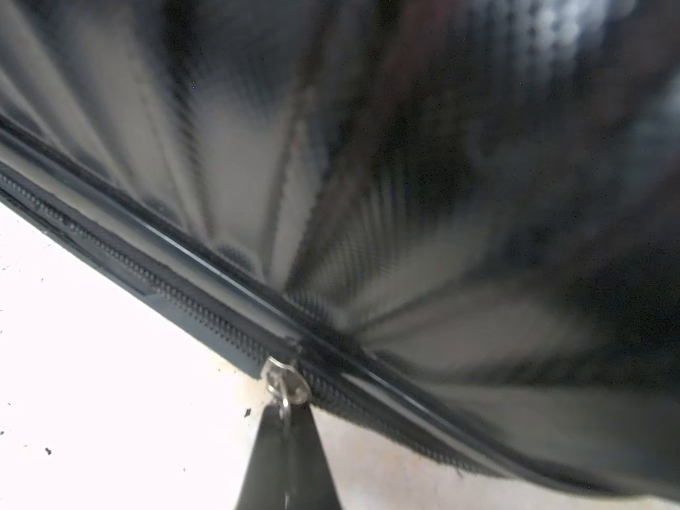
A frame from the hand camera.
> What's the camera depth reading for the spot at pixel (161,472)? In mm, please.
~174 millimetres
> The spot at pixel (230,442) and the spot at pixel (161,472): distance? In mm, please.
~38 millimetres
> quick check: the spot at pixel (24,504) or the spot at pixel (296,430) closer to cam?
the spot at pixel (296,430)
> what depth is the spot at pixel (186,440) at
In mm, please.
~182 millimetres
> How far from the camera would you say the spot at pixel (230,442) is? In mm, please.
~189 millimetres
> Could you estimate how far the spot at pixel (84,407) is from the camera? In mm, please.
~172 millimetres
